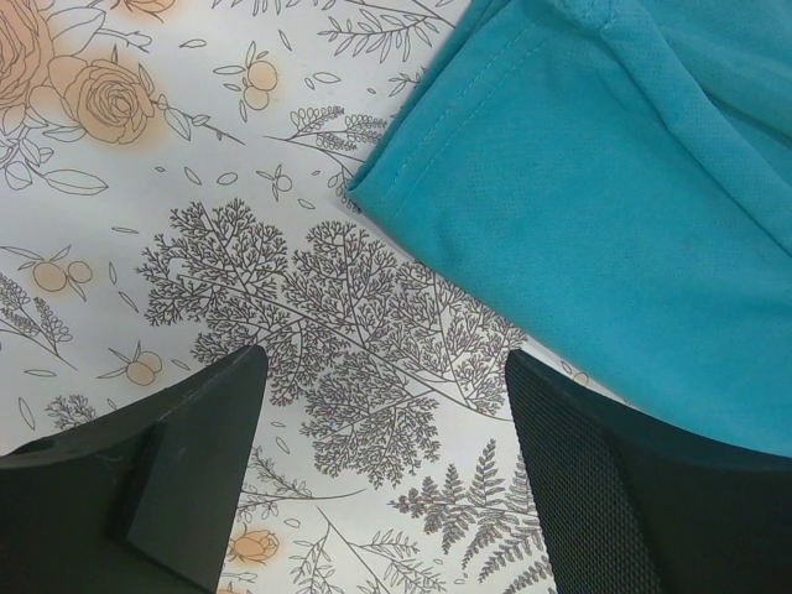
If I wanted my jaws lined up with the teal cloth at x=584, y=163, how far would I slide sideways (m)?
0.08 meters to the right
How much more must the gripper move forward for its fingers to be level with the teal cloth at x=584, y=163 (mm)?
76 millimeters
